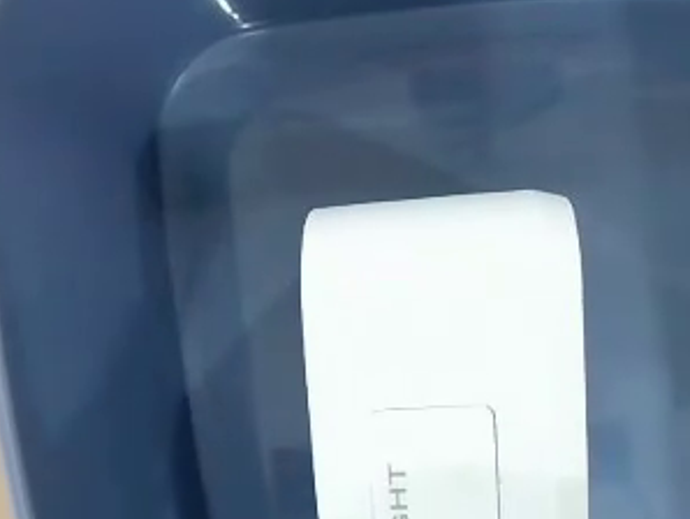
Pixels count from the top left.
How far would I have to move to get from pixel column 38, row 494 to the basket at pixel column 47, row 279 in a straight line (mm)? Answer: 39 mm.
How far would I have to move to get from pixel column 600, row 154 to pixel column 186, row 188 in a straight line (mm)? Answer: 106 mm.
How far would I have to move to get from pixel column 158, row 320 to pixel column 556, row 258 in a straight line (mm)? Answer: 105 mm.
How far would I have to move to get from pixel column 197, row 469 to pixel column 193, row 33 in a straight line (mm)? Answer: 110 mm.
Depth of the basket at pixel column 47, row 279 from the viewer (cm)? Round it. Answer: 15 cm.
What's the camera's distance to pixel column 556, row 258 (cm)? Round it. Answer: 14 cm.
